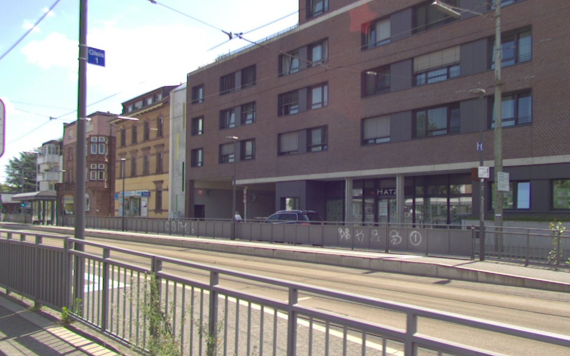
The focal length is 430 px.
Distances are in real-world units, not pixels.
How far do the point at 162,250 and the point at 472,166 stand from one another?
610 inches

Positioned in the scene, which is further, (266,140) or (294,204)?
(266,140)

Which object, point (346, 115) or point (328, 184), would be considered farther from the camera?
point (328, 184)

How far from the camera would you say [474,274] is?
981cm

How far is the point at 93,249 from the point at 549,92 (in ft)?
70.5

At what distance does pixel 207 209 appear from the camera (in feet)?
140

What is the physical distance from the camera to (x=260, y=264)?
43.5ft

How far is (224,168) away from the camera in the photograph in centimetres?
3729

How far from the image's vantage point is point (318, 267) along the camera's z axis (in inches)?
493

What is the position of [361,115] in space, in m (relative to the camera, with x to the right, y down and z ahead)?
(4.75, -3.78, 27.05)

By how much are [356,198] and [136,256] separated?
17.0 meters

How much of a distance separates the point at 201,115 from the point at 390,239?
96.6 feet

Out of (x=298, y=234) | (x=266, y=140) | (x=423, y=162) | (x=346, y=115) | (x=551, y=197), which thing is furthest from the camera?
(x=266, y=140)

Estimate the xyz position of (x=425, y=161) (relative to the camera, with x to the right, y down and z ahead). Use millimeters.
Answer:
(7707, -891, 23694)

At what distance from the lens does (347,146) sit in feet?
91.0

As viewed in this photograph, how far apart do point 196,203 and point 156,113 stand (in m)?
11.6

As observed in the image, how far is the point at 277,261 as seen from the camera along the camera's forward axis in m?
14.0

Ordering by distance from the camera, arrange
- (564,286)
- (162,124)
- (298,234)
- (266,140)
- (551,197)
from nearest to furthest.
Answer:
(564,286), (298,234), (551,197), (266,140), (162,124)

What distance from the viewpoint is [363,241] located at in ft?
48.7

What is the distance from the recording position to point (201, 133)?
40.8 m

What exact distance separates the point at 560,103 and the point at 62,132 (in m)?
68.7

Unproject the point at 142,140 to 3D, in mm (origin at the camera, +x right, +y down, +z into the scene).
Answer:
(-15856, -4061, 49045)

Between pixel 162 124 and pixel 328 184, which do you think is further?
pixel 162 124
